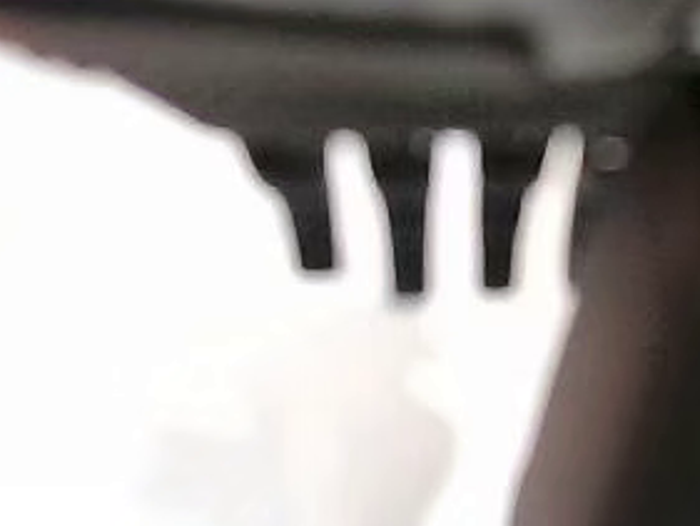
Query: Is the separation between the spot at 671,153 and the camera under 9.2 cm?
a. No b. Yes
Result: b. Yes
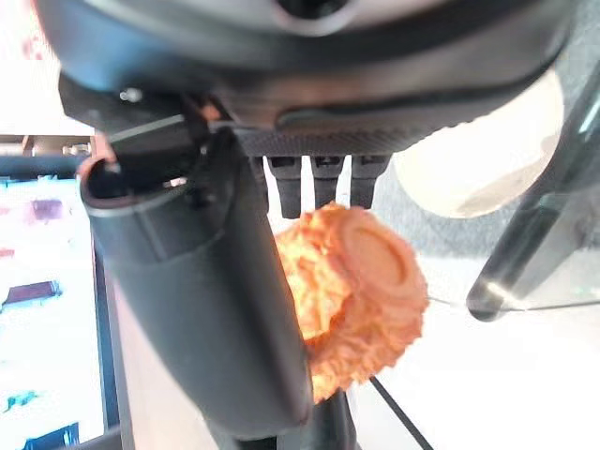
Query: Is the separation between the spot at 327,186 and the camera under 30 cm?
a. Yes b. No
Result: a. Yes
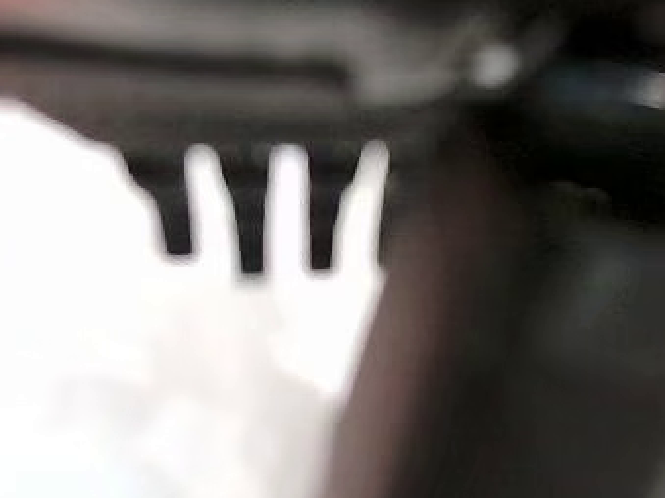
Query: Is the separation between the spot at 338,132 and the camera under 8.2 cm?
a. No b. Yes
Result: b. Yes
